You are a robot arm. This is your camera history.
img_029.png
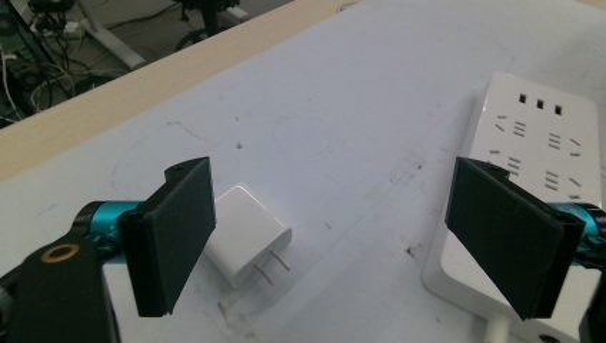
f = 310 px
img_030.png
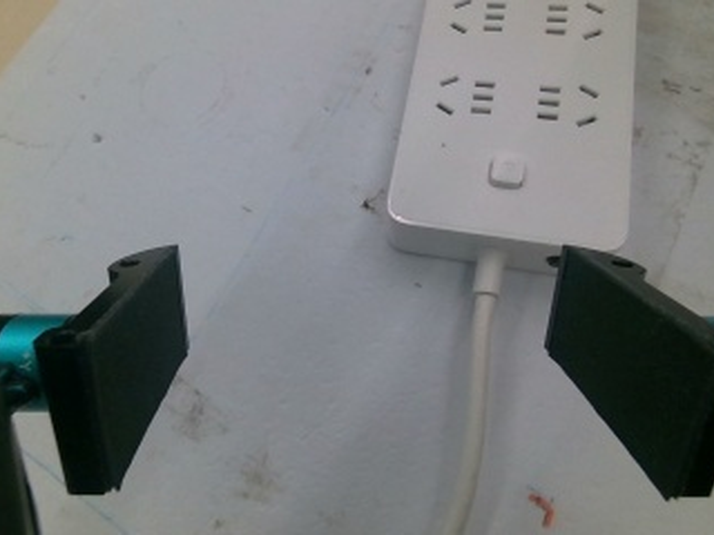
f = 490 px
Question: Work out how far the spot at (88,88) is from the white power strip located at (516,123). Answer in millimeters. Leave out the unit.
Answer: 232

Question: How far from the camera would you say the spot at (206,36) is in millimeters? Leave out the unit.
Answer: 268

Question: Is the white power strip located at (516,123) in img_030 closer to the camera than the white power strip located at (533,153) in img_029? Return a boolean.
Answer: true

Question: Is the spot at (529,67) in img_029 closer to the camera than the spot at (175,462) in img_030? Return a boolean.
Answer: false

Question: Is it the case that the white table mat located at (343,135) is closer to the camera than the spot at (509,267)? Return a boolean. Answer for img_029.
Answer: false

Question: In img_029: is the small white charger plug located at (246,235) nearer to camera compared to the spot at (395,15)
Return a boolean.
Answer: true

